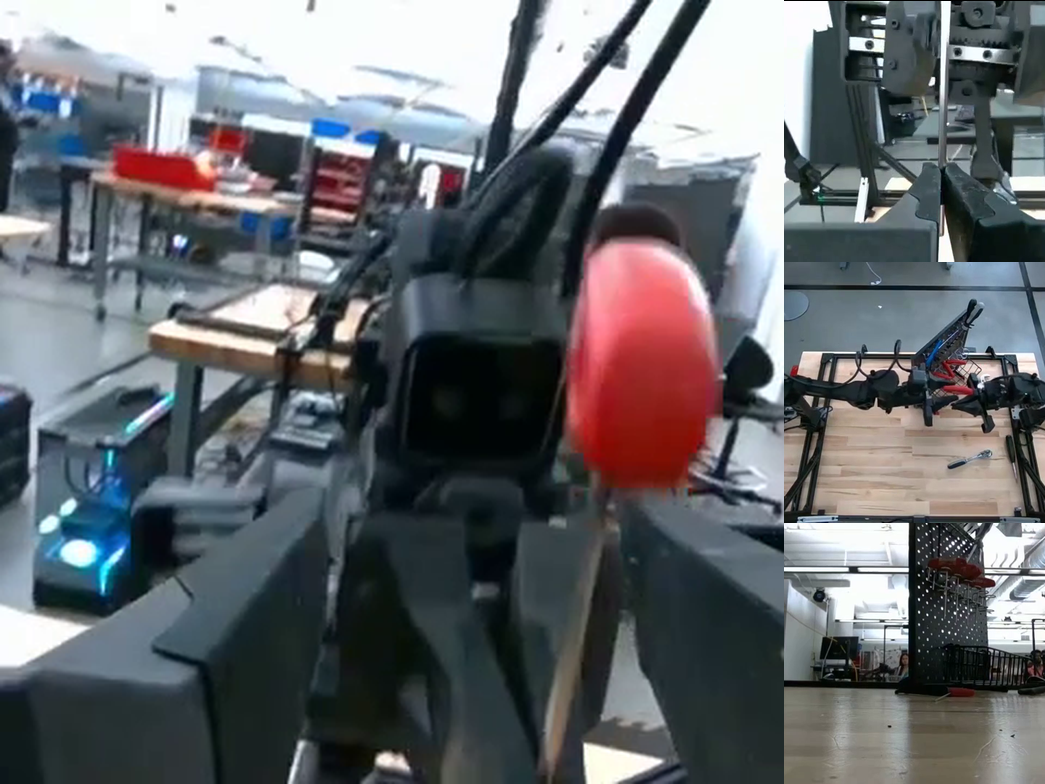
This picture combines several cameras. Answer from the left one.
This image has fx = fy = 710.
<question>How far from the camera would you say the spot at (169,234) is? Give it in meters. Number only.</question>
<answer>4.845</answer>
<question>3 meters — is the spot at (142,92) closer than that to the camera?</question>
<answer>no</answer>
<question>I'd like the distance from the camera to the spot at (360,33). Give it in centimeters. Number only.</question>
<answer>468.1</answer>
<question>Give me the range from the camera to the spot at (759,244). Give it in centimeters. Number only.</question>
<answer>461.0</answer>
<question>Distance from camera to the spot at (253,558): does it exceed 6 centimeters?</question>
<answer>yes</answer>
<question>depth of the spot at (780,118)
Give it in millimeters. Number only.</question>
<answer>4400</answer>
